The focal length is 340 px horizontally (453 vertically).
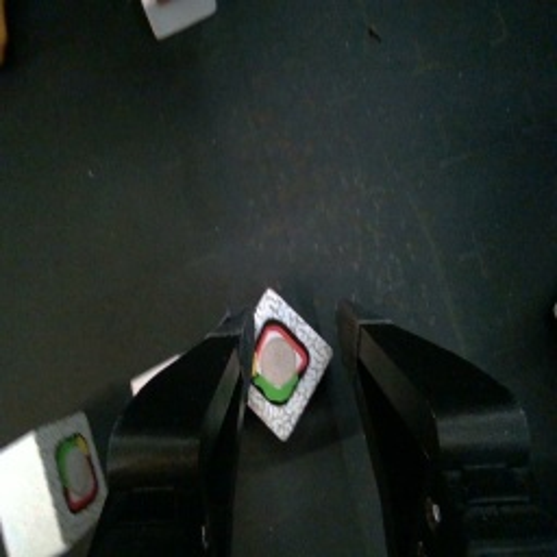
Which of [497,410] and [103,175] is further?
[103,175]

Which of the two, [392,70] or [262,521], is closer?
[262,521]

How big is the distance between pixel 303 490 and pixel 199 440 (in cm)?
10.7

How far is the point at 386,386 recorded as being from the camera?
9.6 cm

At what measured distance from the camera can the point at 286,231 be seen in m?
0.18

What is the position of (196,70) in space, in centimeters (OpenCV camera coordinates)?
(-4.6, -8.9, 19.4)

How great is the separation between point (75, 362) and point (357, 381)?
0.14 m

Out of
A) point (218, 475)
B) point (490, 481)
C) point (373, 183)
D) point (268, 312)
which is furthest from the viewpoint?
point (373, 183)

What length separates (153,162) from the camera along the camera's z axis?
186 millimetres

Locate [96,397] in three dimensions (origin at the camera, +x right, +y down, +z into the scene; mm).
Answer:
(-90, 44, 167)

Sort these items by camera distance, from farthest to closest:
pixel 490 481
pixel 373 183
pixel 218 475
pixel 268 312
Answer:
pixel 373 183 → pixel 268 312 → pixel 218 475 → pixel 490 481

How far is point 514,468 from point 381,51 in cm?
18.0

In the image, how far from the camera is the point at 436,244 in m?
0.18

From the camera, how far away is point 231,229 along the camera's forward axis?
0.18 meters

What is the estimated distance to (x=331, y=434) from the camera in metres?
0.17

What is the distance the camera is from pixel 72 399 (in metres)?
0.17

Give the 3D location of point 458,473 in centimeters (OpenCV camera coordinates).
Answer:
(3.7, 3.0, 7.0)

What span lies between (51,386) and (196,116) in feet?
0.42

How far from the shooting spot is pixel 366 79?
0.633 ft

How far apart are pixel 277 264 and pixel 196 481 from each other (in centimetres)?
11.4

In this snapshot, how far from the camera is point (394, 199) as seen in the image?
182 mm

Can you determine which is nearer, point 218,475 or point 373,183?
point 218,475

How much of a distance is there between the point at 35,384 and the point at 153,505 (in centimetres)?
13.8
